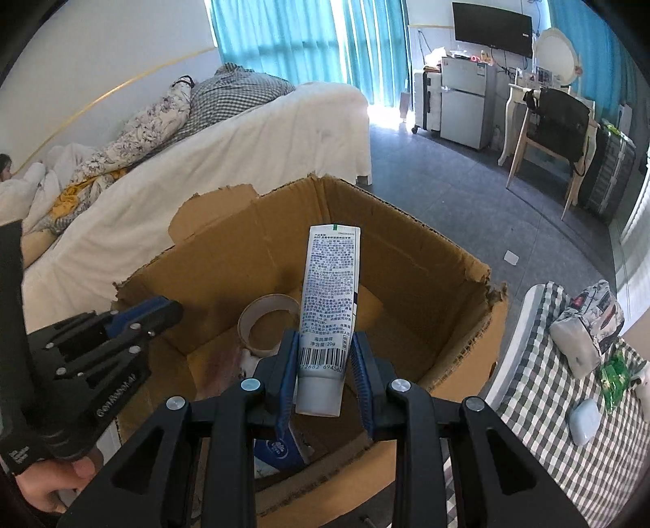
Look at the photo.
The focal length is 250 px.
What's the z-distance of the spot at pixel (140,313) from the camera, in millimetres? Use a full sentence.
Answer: The spot at pixel (140,313) is at a depth of 137 mm.
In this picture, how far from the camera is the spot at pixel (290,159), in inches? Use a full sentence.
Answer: From where the picture was taken, the spot at pixel (290,159) is about 37.7 in away.
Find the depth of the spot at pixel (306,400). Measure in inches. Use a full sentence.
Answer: The z-distance from the camera to the spot at pixel (306,400) is 3.8 in.
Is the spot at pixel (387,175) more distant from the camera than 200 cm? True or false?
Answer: false
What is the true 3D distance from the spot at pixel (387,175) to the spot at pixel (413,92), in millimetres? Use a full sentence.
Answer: The spot at pixel (413,92) lies at a distance from the spot at pixel (387,175) of about 1072 mm.
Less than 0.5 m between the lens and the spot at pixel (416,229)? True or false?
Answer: true
